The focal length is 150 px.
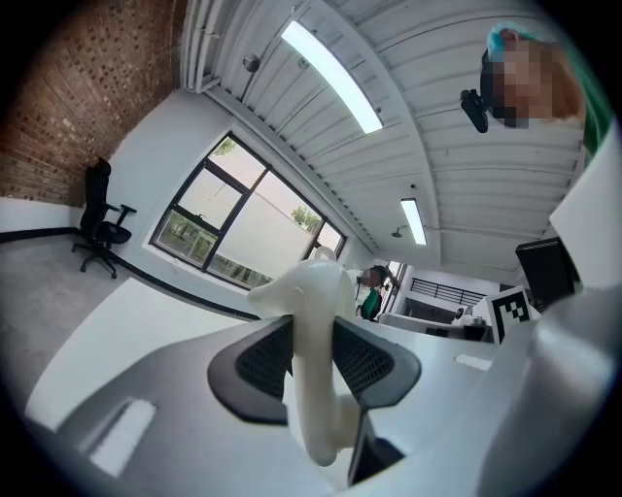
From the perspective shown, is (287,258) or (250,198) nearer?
(250,198)

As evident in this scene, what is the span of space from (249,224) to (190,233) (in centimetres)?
92.9

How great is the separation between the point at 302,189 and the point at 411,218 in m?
1.93

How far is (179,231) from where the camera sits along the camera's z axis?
1.77 metres

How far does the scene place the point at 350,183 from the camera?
2389 millimetres

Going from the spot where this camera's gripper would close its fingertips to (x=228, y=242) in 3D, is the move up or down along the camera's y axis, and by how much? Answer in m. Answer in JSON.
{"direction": "up", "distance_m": 0.120}

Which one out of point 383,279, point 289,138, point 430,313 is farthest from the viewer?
point 430,313

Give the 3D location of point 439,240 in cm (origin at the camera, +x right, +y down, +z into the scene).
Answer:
(236.1, -10.9, 209.4)

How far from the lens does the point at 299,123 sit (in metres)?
1.67

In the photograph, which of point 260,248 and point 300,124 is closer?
point 300,124

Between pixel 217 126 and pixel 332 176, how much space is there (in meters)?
2.01

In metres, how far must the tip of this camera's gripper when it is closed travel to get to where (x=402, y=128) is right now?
1.91

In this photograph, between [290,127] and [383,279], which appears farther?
[290,127]

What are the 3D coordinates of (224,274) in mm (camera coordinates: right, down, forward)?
(-1354, 463, 2238)

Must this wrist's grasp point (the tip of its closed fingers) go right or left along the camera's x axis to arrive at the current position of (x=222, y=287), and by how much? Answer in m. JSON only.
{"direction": "left", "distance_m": 1.278}

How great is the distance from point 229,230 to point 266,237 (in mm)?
652

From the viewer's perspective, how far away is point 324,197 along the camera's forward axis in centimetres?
280.6

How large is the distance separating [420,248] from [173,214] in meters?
4.79

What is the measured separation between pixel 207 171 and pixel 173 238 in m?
1.13

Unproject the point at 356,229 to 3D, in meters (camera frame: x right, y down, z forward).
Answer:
(1.193, -0.408, 3.444)

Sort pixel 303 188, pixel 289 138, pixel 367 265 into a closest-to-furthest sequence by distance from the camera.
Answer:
1. pixel 289 138
2. pixel 303 188
3. pixel 367 265

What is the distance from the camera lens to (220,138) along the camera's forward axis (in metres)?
1.75

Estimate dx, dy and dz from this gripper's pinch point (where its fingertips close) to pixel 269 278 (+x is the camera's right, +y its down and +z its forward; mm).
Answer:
(-717, 555, 2621)

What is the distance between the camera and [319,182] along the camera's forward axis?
2616mm

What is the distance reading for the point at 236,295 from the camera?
2135 mm

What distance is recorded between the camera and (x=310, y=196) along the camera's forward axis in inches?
110.57

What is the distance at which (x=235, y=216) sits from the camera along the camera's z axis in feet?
7.21
